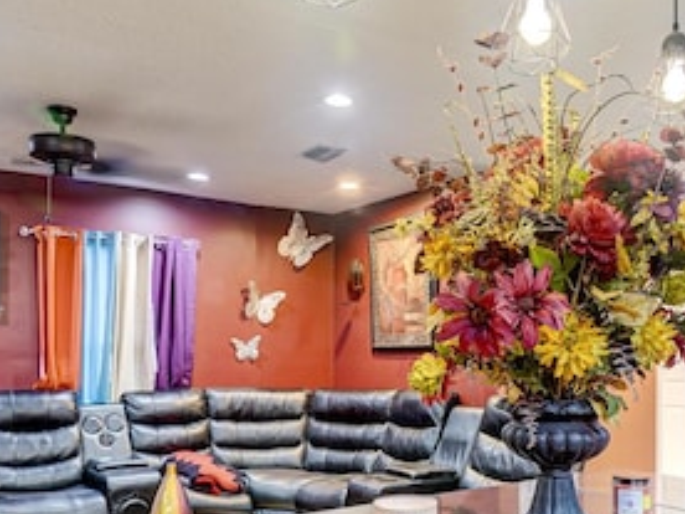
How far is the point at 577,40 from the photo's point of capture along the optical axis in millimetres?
2792

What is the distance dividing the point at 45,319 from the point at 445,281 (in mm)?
4227

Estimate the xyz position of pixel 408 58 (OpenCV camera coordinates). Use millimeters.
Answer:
(276, -772, 3033)

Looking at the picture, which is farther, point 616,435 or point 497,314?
point 616,435

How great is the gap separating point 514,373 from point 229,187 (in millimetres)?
4334

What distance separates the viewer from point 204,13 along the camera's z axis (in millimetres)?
2732

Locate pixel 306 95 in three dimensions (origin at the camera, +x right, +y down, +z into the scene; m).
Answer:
(-0.15, -0.72, 3.53)

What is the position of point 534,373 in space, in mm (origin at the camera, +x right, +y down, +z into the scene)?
(376, 228, 1392)

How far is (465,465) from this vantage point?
4213 mm

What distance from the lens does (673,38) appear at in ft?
6.37

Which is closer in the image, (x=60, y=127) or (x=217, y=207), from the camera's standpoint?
(x=60, y=127)

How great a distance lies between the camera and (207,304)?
586 centimetres

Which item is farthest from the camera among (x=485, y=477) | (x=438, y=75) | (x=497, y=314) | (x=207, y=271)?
(x=207, y=271)

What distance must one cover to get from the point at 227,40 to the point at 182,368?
3107 mm

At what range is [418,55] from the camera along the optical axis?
3.00 metres

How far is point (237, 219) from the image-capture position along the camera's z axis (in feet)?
19.9

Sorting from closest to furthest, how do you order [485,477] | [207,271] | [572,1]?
[572,1]
[485,477]
[207,271]

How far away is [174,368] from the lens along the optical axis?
548 centimetres

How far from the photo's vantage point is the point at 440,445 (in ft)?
14.7

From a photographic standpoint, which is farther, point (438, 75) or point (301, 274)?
point (301, 274)

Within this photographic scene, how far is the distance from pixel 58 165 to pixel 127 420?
1847 millimetres

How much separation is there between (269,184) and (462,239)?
4.10 m

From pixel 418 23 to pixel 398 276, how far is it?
120 inches
